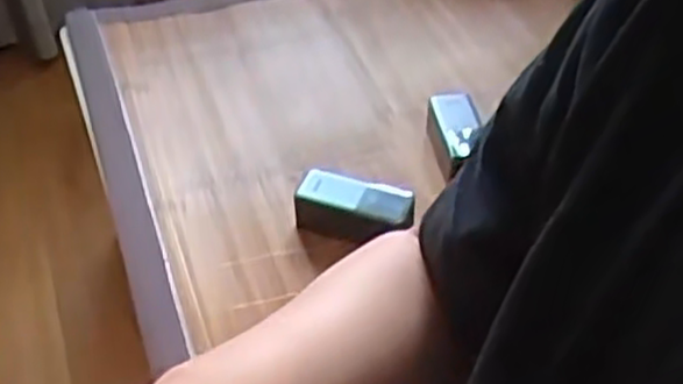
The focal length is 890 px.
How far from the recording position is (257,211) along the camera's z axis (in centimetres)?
102.7

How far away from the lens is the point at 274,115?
1173 millimetres

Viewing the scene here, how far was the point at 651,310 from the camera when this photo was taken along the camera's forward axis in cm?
26.3

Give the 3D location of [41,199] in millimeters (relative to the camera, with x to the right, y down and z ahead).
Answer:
(-524, 13, 1554)

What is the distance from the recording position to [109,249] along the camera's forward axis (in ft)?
5.173

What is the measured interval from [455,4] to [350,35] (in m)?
0.183

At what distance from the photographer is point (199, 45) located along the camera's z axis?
4.108 ft

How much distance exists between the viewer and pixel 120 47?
3.991ft

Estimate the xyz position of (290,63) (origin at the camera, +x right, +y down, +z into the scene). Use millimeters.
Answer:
(-72, -182, 1257)

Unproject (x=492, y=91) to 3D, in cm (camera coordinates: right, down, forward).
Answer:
(23.1, -15.4, 135.4)

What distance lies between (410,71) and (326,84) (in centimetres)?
13.7

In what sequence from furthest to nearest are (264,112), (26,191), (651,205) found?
(26,191), (264,112), (651,205)

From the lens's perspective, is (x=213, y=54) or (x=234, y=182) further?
(x=213, y=54)

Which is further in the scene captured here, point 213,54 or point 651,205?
point 213,54

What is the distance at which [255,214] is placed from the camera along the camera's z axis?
1022 mm

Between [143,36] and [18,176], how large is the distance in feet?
1.517

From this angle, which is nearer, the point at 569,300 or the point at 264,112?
the point at 569,300

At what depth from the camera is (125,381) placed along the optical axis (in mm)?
1529

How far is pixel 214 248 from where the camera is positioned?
0.975 metres

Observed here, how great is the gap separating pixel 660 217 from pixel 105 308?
4.543 feet

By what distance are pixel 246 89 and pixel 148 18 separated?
0.674 feet

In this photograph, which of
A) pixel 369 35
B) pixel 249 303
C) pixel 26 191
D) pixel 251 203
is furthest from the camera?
pixel 26 191

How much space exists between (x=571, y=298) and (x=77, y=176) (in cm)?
142.9
